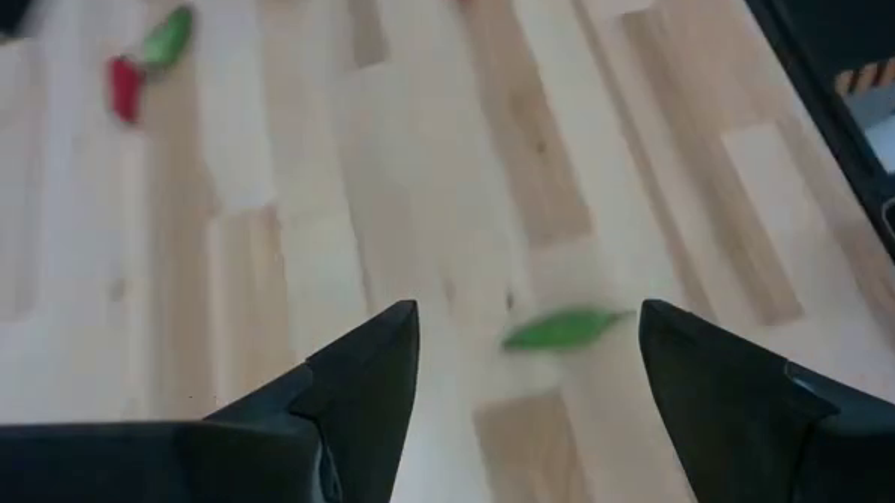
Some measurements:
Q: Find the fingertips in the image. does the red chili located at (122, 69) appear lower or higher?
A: The red chili located at (122, 69) is higher in the image.
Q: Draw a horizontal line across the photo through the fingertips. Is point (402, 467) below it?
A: Yes.
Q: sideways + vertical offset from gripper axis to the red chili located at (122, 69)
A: Shift 25.3 centimetres left and 5.3 centimetres up.
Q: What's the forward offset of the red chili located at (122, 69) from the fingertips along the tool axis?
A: 24.3 centimetres in the pointing direction.
